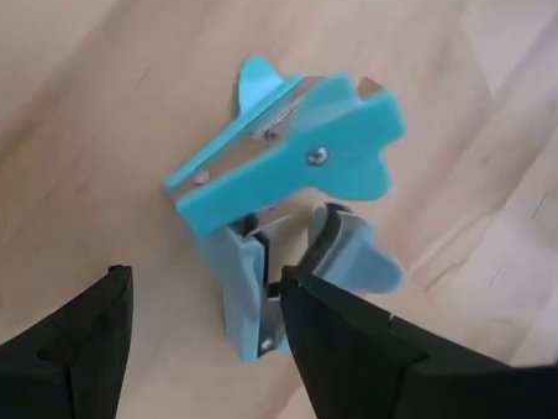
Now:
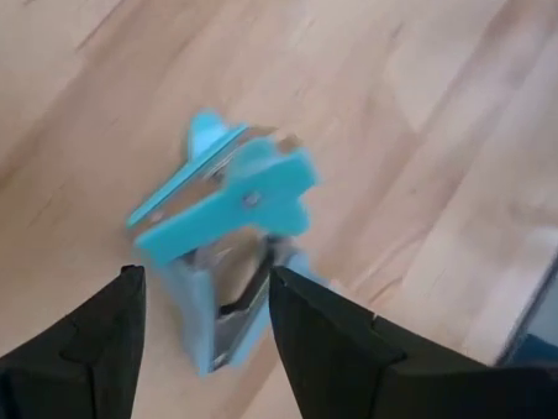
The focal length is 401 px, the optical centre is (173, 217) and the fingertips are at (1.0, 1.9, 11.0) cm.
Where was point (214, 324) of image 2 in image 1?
[262, 304]
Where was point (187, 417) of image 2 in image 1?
[228, 405]
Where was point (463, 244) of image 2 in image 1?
[535, 224]
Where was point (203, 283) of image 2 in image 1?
[253, 256]
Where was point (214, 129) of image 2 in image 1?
[266, 79]
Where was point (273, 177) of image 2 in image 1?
[347, 128]
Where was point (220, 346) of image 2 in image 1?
[264, 331]
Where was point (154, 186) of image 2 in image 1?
[198, 143]
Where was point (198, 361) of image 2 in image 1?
[244, 345]
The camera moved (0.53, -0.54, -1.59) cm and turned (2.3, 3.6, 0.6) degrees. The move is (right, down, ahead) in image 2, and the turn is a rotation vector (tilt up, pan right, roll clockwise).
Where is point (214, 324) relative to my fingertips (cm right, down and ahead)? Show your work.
Match in image 1: (262, 304)
Lens distortion: small
With the camera's turn undone = (262, 304) rotated by (-2.3, -3.6, -0.6) degrees = (238, 319)
Disparity in x = 238 - 214 = 24 px
Pixels from centre = 238 - 173 = 65 px
Depth = (focal length * move right - pixels from centre * move ahead) / disparity = (401 * 0.53 - 65 * (-1.59)) / 24 = (212.53 - (-103.35)) / 24 = 315.88 / 24 = 13.2 cm
Right of the camera = (x - centre x) * depth / focal length = (214 - 173) * 13.2 / 401 = 1.3 cm
Down from the camera = (y - centre y) * depth / focal length = (324 - 217) * 13.2 / 401 = 3.5 cm
From the fingertips = (right, down, depth) - fingertips = (1.3, 3.5, 13.2) - (1.0, 1.9, 11.0) = (0.3, 1.6, 2.2) cm
Between the fingers? no
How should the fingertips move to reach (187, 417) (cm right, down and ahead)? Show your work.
Match in image 1: (228, 405)
Lens distortion: small, but the shift is too small to rely on once the turn is undone
Estimated depth: about 15.6 cm
Right of the camera = (x - centre x) * depth / focal length = (187 - 173) * 15.6 / 401 = 0.5 cm
Down from the camera = (y - centre y) * depth / focal length = (417 - 217) * 15.6 / 401 = 7.8 cm
From the fingertips = (right, down, depth) - fingertips = (0.5, 7.8, 15.6) - (1.0, 1.9, 11.0) = (-0.5, 5.9, 4.6) cm
Between the fingers? no
